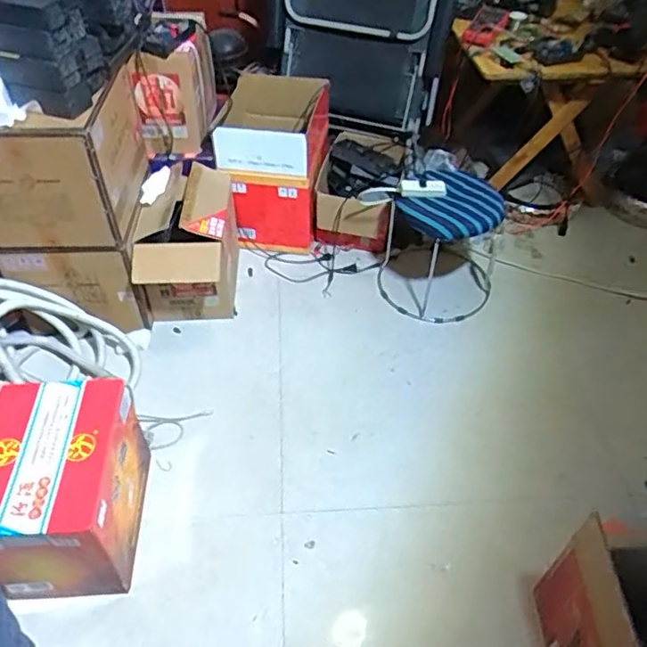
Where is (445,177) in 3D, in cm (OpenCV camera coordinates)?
(34.6, -41.4, 167.2)

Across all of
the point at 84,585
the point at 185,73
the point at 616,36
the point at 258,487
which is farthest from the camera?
the point at 616,36

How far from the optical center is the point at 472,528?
128.3 cm

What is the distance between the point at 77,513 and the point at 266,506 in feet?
1.465

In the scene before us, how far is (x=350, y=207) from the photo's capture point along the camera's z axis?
1833 millimetres

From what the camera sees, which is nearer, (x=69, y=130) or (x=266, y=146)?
(x=69, y=130)

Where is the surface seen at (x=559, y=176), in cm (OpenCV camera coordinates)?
(84.2, -52.7, 210.3)

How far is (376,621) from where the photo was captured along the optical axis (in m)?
1.140

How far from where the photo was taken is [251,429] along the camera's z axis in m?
1.486

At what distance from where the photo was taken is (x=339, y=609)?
1.165 metres

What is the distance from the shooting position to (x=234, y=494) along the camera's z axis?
137.0cm

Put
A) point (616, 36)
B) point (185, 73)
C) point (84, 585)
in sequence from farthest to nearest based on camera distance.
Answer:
point (616, 36) > point (185, 73) > point (84, 585)

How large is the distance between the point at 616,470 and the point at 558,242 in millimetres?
836

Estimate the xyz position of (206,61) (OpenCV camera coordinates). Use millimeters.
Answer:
(-330, -737, 1659)

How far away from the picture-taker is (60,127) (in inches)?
49.35

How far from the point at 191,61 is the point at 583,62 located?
1069 mm

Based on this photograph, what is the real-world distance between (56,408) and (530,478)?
1042mm

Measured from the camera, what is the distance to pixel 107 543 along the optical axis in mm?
1077

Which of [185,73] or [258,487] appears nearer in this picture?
[258,487]

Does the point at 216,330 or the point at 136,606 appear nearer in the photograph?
the point at 136,606

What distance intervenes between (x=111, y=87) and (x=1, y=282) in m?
0.555

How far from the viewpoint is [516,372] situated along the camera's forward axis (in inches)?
62.62

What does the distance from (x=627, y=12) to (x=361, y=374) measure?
1.302 meters
